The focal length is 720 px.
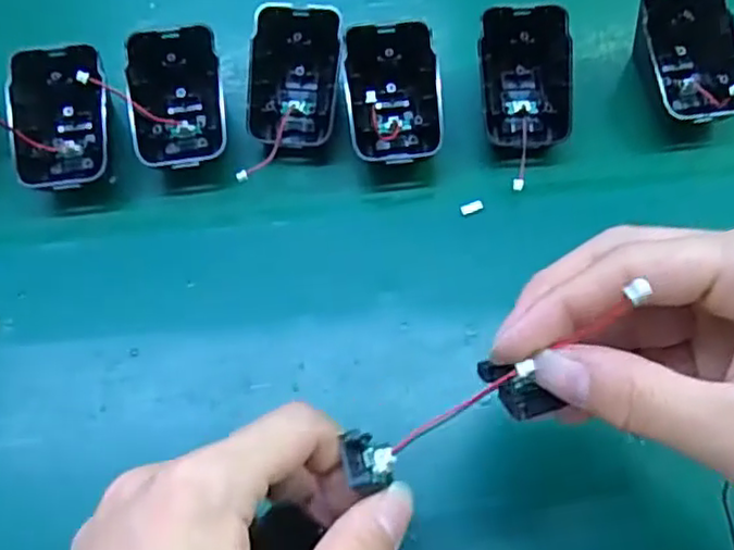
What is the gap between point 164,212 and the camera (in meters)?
0.361

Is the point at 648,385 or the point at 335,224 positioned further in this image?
the point at 335,224

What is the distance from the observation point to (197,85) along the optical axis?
36.7cm

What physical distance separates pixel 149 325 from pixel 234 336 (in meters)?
0.039

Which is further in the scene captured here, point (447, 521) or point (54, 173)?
point (54, 173)

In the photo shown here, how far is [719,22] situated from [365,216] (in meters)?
0.204

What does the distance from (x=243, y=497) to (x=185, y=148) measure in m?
0.214

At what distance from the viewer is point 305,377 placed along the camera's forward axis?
12.03 inches

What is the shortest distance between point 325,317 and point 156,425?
84 mm

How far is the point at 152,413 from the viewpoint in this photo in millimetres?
304

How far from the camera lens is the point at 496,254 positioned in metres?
0.326

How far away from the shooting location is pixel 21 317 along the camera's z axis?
0.327 meters

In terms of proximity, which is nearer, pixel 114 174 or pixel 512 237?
pixel 512 237

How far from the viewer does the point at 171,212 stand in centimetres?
36.0

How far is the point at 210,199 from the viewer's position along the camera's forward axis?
1.192 ft

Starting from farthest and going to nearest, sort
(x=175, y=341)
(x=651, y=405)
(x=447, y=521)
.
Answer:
(x=175, y=341) → (x=447, y=521) → (x=651, y=405)

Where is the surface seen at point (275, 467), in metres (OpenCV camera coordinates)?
(-0.026, 0.055, 0.207)

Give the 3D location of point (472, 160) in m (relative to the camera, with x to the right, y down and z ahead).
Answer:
(0.053, -0.057, 0.358)

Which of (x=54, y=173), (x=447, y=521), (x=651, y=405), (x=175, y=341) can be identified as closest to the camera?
(x=651, y=405)

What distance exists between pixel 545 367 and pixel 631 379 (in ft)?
0.085

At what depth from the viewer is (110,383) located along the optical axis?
311 millimetres

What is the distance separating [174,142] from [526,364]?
8.77 inches

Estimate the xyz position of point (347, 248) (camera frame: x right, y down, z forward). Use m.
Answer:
(-0.009, -0.012, 0.336)
